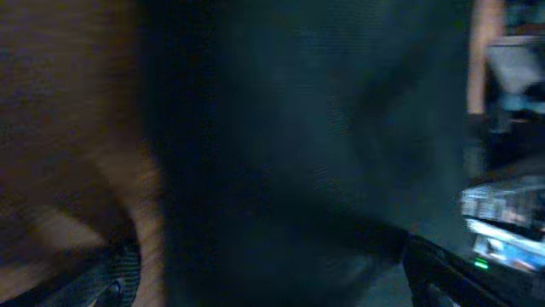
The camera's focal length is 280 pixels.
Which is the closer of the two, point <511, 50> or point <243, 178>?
point <243, 178>

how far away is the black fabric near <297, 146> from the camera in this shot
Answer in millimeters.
approximately 121mm

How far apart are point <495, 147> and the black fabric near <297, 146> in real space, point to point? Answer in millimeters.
approximately 188mm

